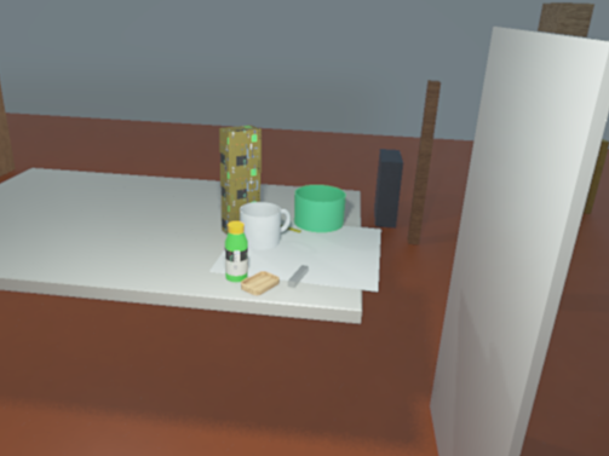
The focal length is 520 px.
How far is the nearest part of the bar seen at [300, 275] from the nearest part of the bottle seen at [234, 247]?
approximately 3.2 inches

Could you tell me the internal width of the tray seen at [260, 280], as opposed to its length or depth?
approximately 1.6 inches

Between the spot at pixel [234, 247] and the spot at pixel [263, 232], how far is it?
approximately 6.1 inches

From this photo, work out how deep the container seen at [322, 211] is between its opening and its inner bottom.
approximately 2.8 inches

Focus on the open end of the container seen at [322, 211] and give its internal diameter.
approximately 4.5 inches

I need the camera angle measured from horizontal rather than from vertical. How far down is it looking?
approximately 23°

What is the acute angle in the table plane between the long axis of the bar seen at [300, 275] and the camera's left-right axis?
approximately 69°

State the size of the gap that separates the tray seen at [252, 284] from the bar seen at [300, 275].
approximately 0.7 inches

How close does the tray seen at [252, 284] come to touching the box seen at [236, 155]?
approximately 7.6 inches

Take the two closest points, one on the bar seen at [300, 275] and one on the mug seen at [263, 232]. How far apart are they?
approximately 4.5 inches

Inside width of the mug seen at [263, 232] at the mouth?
approximately 3.4 inches

